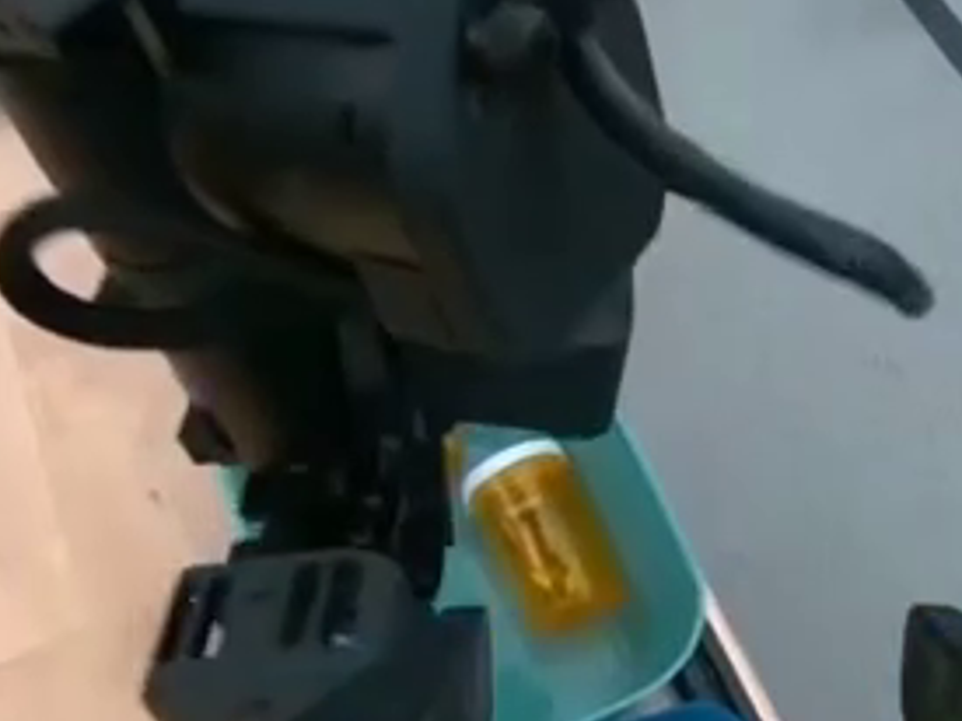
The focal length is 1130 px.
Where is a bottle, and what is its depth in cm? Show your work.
Location: (547, 537)
Opposite edges: (503, 452), (589, 625)
Size in pixels = sqrt((589 - 503)^2 + (625 - 452)^2) = 193 px
Physical size: about 7.5 cm
Distance from the camera = focal length * physical size / size in pixels = 1130 * 7.5 / 193 = 43.9 cm
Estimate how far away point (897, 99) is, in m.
1.82
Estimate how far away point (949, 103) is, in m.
1.82
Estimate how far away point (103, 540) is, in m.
0.47
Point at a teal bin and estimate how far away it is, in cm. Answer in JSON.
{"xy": [568, 677], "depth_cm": 44.5}
